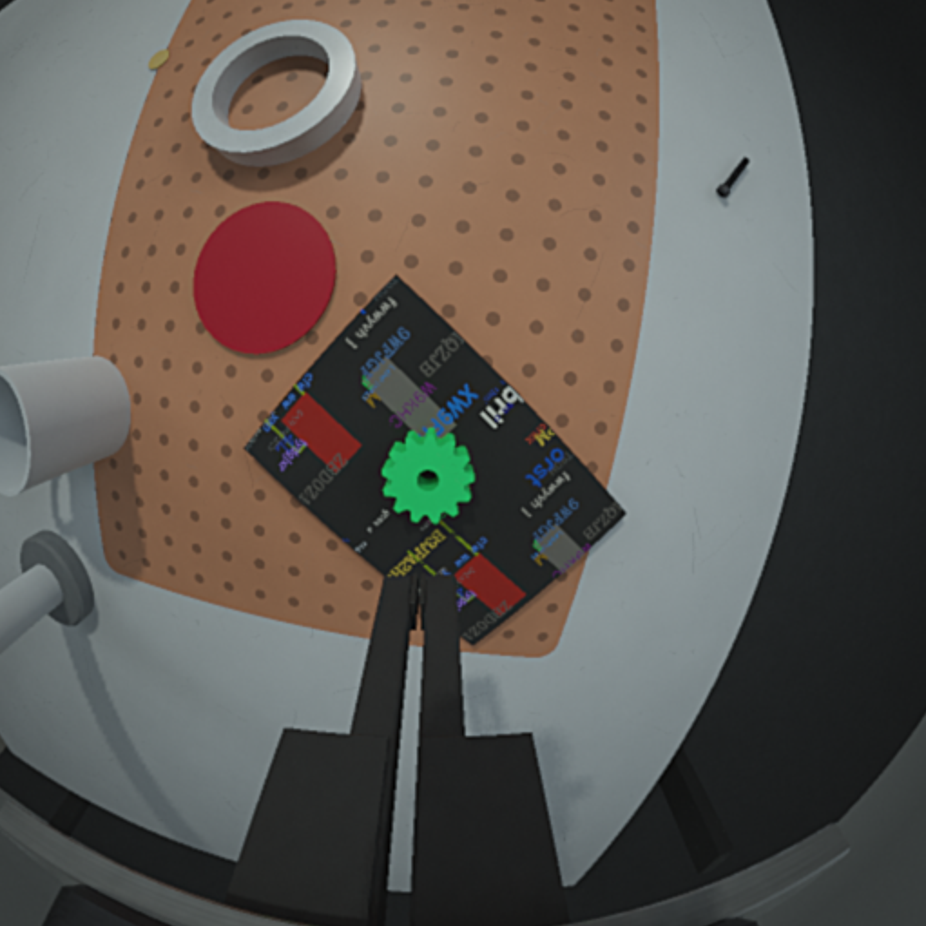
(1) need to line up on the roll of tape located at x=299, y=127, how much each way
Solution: Correction is 7.1 cm to the left and 19.3 cm up.
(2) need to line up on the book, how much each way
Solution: Correction is 2.0 cm to the right and 3.5 cm up.
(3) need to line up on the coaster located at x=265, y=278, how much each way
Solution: Correction is 9.5 cm to the left and 10.8 cm up.
